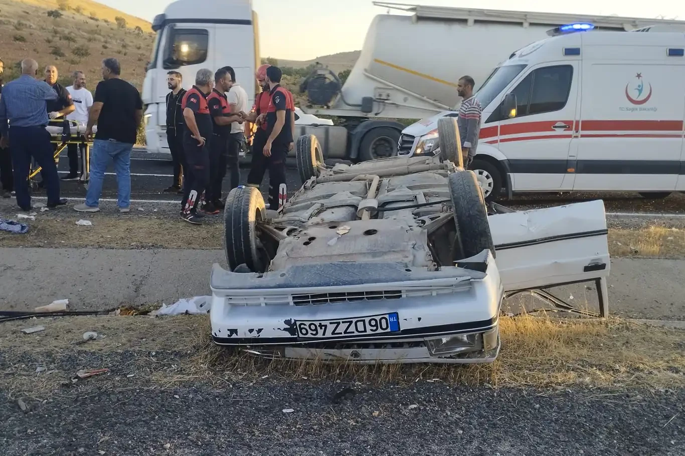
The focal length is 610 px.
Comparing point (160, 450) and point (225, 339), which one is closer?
point (160, 450)

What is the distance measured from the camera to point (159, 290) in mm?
5406

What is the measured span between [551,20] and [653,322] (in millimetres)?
8965

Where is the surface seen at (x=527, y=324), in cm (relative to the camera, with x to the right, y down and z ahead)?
(129, 67, 423)

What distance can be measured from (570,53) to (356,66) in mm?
5155

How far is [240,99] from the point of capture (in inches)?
341

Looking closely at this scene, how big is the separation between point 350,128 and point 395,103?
1.03 metres

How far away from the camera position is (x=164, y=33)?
11969 millimetres

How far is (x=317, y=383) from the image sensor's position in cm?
345

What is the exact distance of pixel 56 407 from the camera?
10.5 feet

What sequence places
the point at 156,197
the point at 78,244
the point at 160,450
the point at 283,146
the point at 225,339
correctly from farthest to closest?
the point at 156,197 > the point at 283,146 > the point at 78,244 > the point at 225,339 > the point at 160,450

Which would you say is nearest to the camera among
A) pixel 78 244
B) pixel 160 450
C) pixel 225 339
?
pixel 160 450

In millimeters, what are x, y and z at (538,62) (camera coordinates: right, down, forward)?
(2742, -2320, 8531)

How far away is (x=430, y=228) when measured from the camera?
3916 mm

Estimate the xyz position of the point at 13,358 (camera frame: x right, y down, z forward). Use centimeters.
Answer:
(-208, 83, 386)

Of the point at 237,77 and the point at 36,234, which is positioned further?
the point at 237,77

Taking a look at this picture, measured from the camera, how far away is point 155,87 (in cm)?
1198

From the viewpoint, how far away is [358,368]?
3.55 metres

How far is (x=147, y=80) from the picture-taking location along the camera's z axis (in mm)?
12125

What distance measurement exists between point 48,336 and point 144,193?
5.43 metres

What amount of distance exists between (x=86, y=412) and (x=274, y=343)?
102cm

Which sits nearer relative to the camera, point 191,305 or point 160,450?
point 160,450

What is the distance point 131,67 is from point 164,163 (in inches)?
1249
